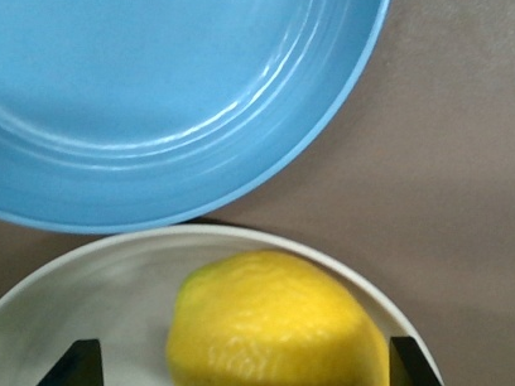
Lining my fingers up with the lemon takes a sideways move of 1.0 cm to the right.
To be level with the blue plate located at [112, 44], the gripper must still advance 1.8 cm.
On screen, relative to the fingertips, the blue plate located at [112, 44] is higher.
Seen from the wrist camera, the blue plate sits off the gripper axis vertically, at 10.1 cm up.
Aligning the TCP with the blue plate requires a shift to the left.
